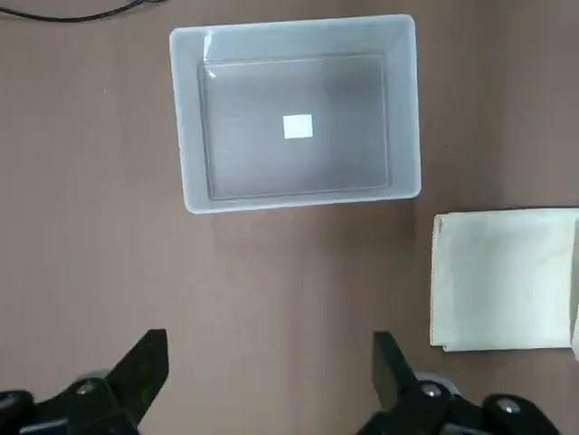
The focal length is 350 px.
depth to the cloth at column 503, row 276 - 23.3 in.
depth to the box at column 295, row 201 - 19.3 in.
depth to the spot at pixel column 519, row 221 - 22.9 in.
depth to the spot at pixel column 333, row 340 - 23.7 in.
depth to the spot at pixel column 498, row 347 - 23.8 in.
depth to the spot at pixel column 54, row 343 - 23.3 in.
